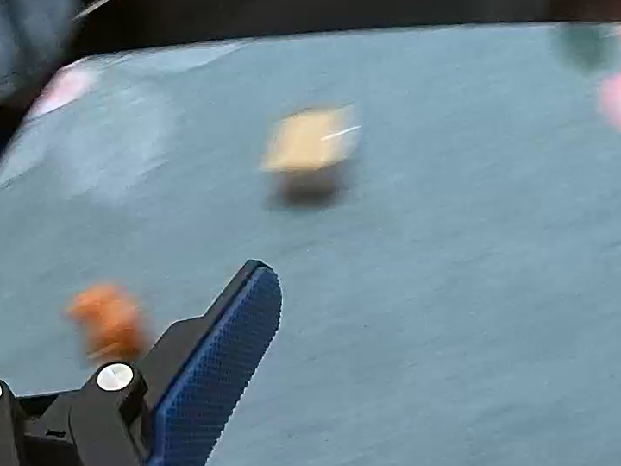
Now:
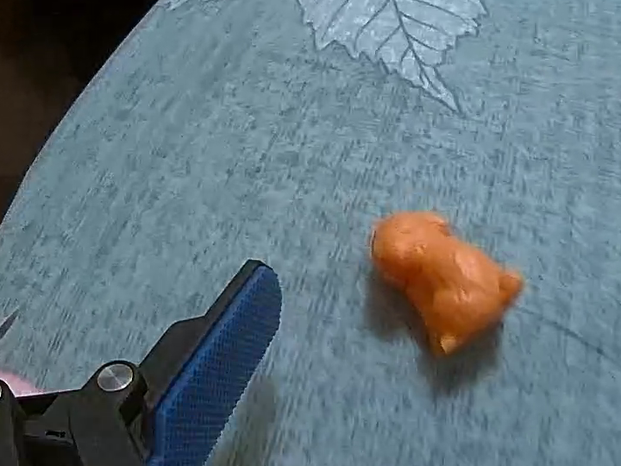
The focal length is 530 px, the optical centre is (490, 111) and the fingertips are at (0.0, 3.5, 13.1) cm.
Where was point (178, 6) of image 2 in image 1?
out of view
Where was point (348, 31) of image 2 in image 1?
[90, 183]
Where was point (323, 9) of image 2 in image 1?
[77, 171]
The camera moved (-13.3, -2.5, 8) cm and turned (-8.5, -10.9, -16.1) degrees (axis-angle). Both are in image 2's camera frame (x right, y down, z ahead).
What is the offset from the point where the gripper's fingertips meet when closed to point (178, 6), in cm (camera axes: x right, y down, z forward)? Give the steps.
In image 1: out of view, so can't triangulate
Depth by eye ≈ 21.6 cm
Right of the camera ≈ -14.8 cm
Down from the camera ≈ -5.0 cm
Offset = (right, down, depth) − fingertips = (-14.8, -5.0, 21.6) − (0.0, 3.5, 13.1) = (-14.8, -8.5, 8.5) cm
Between the fingers? no
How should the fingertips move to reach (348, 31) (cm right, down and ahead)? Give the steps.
In image 1: (90, 183)
Lens distortion: too large to triangulate
Depth by eye ≈ 21.6 cm
Right of the camera ≈ -6.0 cm
Down from the camera ≈ -3.4 cm
Offset = (right, down, depth) − fingertips = (-6.0, -3.4, 21.6) − (0.0, 3.5, 13.1) = (-6.0, -6.9, 8.5) cm
Between the fingers? no
